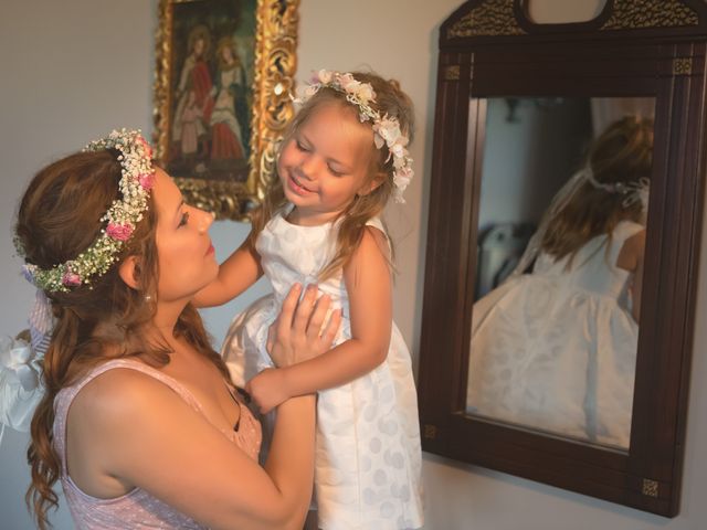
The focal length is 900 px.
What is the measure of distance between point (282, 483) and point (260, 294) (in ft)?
3.31

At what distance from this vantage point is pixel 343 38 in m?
2.25

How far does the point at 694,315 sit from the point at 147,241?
105 centimetres

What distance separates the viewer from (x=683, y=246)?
172 centimetres

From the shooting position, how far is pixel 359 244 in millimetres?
1662

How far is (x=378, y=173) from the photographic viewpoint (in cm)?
171

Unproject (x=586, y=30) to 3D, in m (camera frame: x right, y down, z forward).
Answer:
(0.47, -0.48, 1.83)

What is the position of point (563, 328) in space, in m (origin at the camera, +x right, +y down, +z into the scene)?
(0.45, 0.14, 1.92)

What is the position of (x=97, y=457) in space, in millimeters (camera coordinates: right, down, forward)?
(-400, 302, 1408)

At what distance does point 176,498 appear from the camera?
1403 millimetres

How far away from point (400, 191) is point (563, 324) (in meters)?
0.48

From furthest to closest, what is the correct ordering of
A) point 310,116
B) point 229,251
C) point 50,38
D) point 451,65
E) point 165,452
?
point 50,38, point 229,251, point 451,65, point 310,116, point 165,452

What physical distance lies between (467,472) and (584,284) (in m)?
0.54

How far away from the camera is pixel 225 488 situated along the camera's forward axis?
1.41m

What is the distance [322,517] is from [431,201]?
752 mm

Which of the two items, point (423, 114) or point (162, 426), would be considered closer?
point (162, 426)

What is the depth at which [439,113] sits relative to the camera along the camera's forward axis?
2021 mm

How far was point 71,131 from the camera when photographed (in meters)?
3.00

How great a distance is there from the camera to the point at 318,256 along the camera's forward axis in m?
1.72

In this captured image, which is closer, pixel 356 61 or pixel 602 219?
pixel 602 219

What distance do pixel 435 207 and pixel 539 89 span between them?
347 millimetres

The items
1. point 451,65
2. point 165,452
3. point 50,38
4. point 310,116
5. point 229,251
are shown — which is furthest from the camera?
point 50,38

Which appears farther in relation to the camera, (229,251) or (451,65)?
(229,251)
